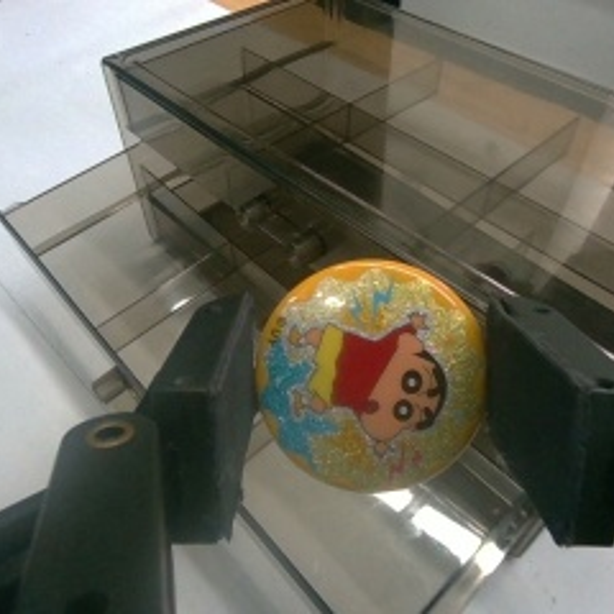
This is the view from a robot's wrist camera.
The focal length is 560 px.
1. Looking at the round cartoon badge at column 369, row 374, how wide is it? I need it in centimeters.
About 3.7 cm, judging by the image.
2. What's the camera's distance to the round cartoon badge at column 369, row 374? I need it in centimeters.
Its depth is about 8.8 cm.
